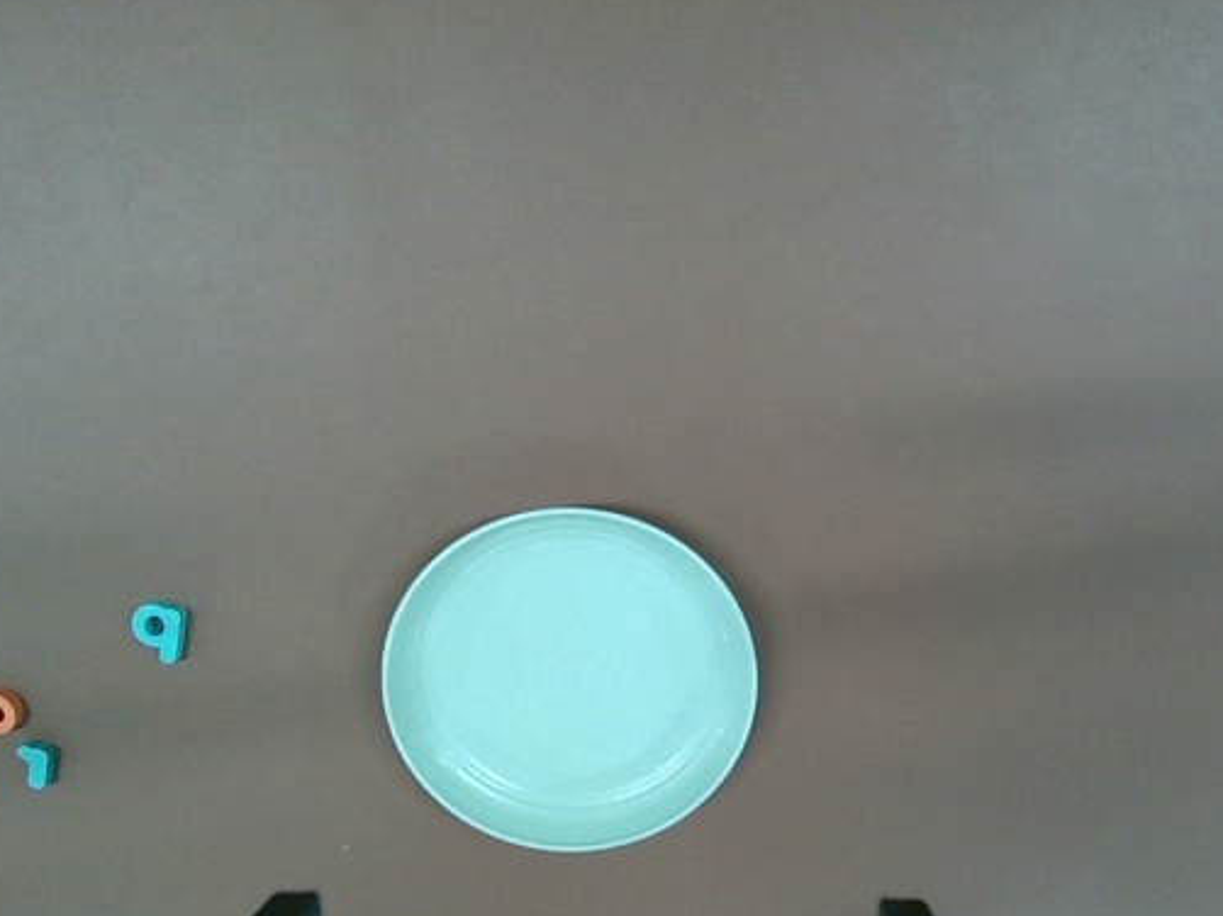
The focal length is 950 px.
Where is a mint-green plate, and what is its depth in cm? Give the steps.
Location: (571, 658)
Edge pixels: (383, 679), (756, 679)
Size in the image = 756 - 383 = 373 px
Physical size ≈ 19.8 cm
Depth = focal length * physical size / size in the image = 950 * 19.8 / 373 = 50.4 cm
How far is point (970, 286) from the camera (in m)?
0.471
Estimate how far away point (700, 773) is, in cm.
52.7
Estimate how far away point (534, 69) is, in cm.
43.4
